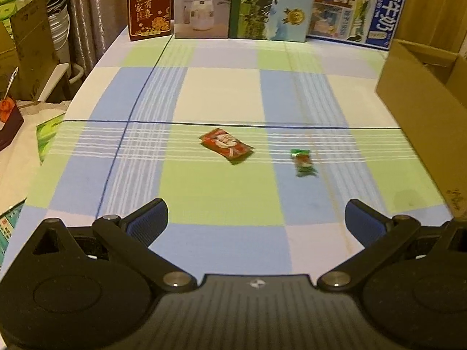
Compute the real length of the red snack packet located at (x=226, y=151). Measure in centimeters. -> approximately 6.8 centimeters
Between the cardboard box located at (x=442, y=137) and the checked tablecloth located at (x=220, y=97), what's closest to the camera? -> the cardboard box
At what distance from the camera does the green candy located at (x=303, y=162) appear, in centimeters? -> approximately 36.7 centimeters
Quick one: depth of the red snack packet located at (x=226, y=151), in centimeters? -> approximately 36.2 centimeters
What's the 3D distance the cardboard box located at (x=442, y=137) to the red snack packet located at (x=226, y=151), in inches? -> approximately 12.8 inches
